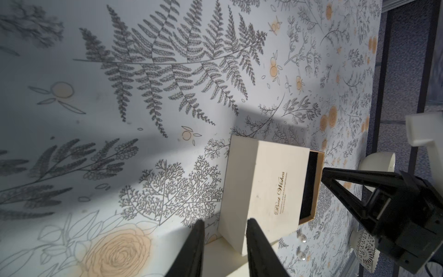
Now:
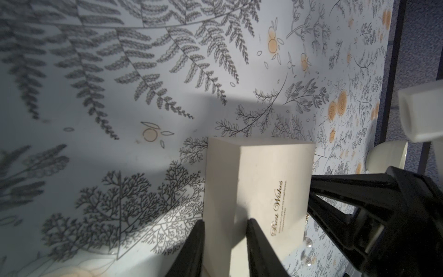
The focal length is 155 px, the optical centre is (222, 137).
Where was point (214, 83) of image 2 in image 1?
[230, 99]
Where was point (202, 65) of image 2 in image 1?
[222, 87]
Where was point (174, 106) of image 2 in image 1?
[203, 116]
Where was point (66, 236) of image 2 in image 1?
[131, 202]
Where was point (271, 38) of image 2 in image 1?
[272, 65]
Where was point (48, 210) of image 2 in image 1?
[124, 182]
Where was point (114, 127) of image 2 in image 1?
[165, 129]
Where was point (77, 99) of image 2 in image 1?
[146, 110]
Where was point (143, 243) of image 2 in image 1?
[176, 215]
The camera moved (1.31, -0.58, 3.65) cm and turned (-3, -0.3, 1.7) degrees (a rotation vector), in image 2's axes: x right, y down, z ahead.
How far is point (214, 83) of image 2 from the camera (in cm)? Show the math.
In image 1: (230, 99)
Lens distortion: small
With the camera's turn undone = (230, 99) rotated by (3, 0.3, -1.7) degrees = (230, 90)
Disparity in x = 230 - 214 = 16 px
Pixels from centre = 230 - 222 = 8 px
Depth = (focal length × move right - pixels from centre × move ahead) / disparity = (155 × 1.31 - 8 × 3.65) / 16 = (203.05 - 29.2) / 16 = 173.85 / 16 = 10.9 cm
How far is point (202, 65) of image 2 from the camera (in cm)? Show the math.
In image 1: (222, 87)
Lens distortion: small, but non-square pixels can throw off triangulation
Depth by eye ≈ 10.3 cm
